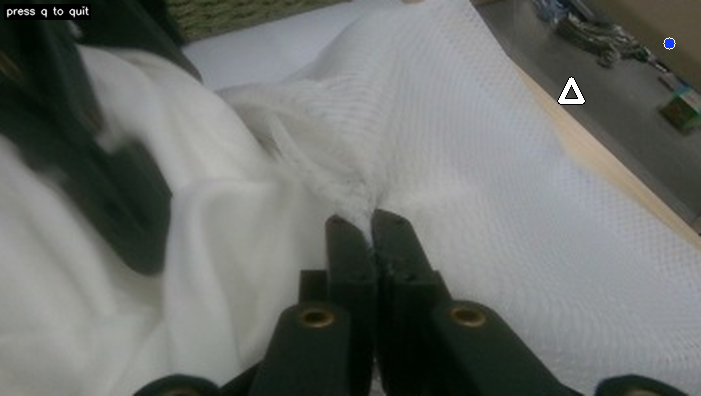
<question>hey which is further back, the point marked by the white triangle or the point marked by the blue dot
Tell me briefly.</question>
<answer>The point marked by the white triangle is more distant.</answer>
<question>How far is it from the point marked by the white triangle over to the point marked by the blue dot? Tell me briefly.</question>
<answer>0.29 m or so.</answer>
